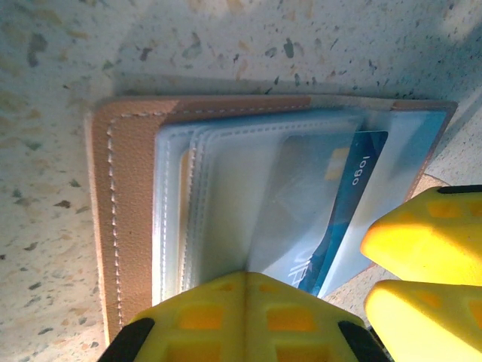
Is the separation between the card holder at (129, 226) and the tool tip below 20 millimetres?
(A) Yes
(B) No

(B) No

